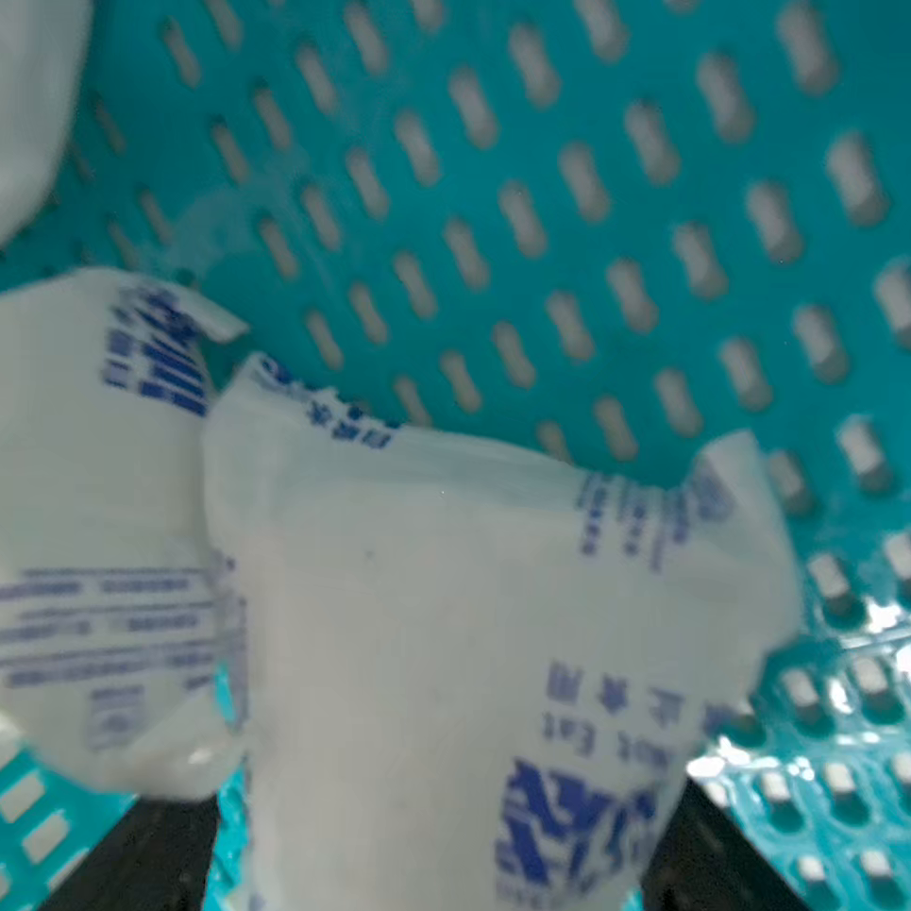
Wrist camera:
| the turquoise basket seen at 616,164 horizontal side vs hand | Right. |
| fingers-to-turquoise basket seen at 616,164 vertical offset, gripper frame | Up 80 mm. |
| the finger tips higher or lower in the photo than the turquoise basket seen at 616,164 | Lower. |
